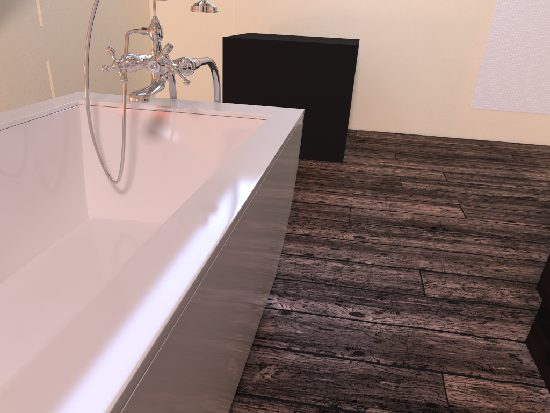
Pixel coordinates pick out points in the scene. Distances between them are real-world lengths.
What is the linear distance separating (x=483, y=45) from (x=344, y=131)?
5.25 feet

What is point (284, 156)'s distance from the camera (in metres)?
1.22

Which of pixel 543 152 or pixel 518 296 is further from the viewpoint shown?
pixel 543 152

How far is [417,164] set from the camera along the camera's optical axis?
3.38 m

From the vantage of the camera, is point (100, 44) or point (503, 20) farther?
point (503, 20)

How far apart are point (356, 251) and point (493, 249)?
0.65 meters

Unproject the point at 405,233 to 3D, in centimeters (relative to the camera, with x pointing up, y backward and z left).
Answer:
(-4, -230, -63)

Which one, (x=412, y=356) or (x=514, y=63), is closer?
(x=412, y=356)

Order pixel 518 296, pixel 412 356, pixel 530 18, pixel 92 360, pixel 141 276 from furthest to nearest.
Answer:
1. pixel 530 18
2. pixel 518 296
3. pixel 412 356
4. pixel 141 276
5. pixel 92 360

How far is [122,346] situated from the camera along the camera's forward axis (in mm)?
446

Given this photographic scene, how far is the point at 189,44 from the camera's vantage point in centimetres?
425

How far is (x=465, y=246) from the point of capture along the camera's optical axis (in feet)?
7.23

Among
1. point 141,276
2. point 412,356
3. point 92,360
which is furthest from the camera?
point 412,356

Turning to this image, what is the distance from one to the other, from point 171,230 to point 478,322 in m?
1.34

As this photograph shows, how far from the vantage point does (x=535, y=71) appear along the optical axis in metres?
3.87

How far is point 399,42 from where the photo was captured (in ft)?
13.0

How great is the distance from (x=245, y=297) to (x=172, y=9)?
3.88m

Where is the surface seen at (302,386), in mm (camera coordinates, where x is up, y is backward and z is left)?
(-454, -1346, -77)

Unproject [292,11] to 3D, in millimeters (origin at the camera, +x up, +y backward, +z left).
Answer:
(1802, -4002, -147)

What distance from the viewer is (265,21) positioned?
13.4 ft

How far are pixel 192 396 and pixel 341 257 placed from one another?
57.7 inches

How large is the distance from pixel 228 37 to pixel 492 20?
7.15ft

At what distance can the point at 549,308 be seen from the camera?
137 cm
